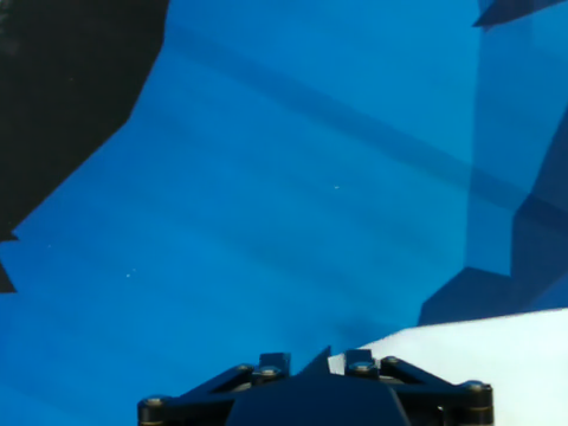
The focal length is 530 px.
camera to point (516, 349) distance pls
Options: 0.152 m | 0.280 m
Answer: 0.280 m
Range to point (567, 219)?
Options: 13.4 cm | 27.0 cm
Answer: 27.0 cm
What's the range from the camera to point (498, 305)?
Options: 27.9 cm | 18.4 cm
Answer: 27.9 cm
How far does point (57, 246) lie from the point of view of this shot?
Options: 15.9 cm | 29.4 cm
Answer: 29.4 cm
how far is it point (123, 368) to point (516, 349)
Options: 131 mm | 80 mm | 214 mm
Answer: 214 mm
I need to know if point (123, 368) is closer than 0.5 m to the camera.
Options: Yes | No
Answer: Yes
